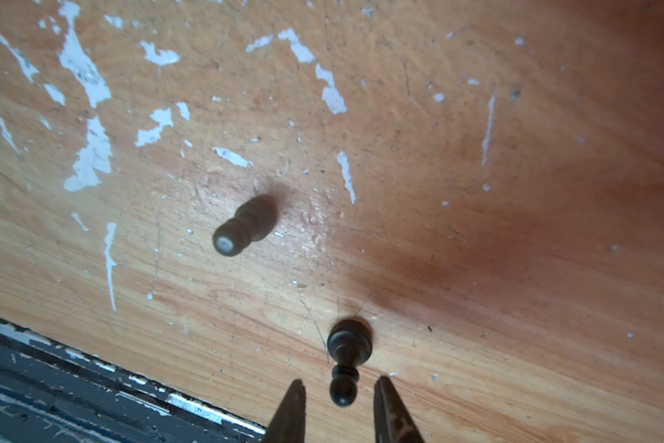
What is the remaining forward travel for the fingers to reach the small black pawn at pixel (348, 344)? Roughly 27 millimeters
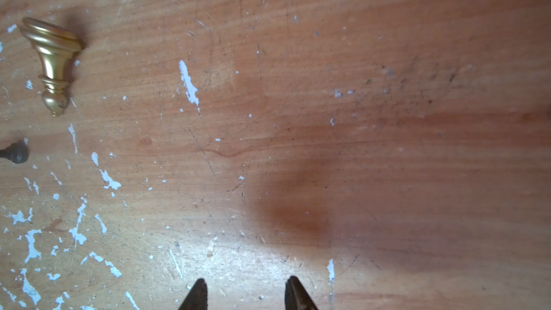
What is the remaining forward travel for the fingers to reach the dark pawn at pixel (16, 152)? Roughly 91 millimeters
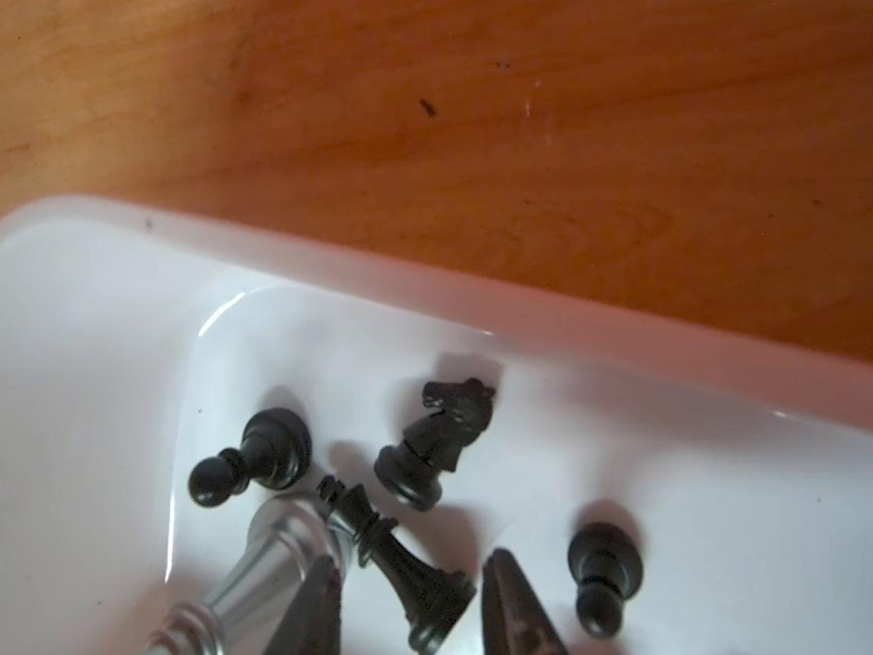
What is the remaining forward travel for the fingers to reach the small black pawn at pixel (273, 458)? Roughly 44 millimeters
